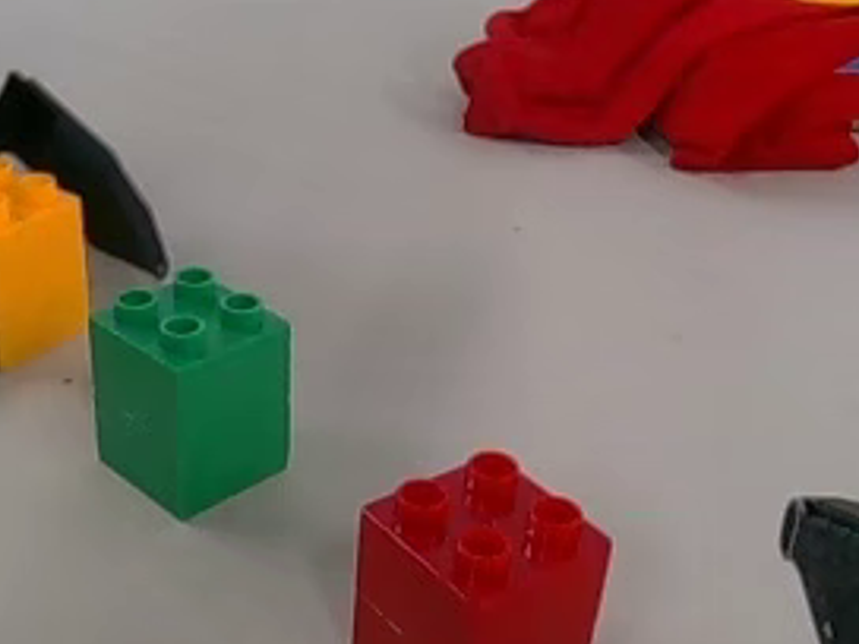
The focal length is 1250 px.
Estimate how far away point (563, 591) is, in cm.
20.1
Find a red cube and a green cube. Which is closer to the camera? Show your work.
Red cube: pixel (478, 566), depth ≈ 19.2 cm
Green cube: pixel (191, 358), depth ≈ 25.1 cm
Comparison: 19.2 < 25.1
Closer: red cube
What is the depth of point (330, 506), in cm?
27.3
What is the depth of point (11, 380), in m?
0.315
